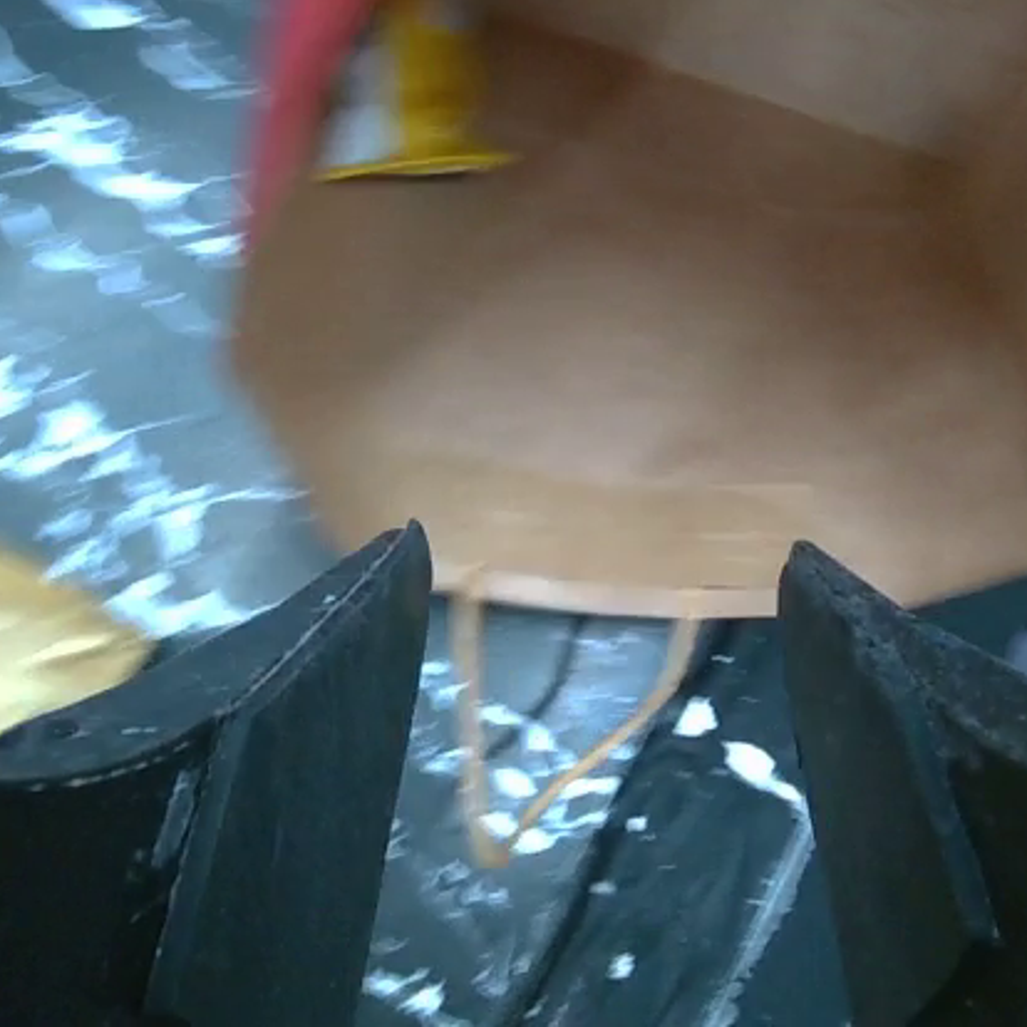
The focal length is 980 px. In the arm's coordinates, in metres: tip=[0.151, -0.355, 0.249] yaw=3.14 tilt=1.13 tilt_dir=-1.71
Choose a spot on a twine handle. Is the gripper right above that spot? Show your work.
Twine handle: pixel (551, 705)
Spot straight below the gripper: (434, 627)
Error right in the picture ≈ 0.046 m
Error up in the picture ≈ -0.028 m
Picture right, in the arm's axes = (cos(yaw), sin(yaw)) = (cos(3.14), sin(3.14)) = (-1.000, 0.002)
Picture up, in the arm's axes = (-sin(yaw), cos(yaw)) = (-0.002, -1.000)
Move = error right · picture right + error up · picture up = 0.046 · (-1.000, 0.002) + (-0.028) · (-0.002, -1.000) = (-0.046, 0.028) m
Goal = tip + move = (0.151, -0.355) + (-0.046, 0.028) = (0.105, -0.327) m
Distance to move = √((-0.046)² + 0.028²) = 0.054 m
Lined up (within 0.02 m)? 0.054 ≥ 0.02, so no
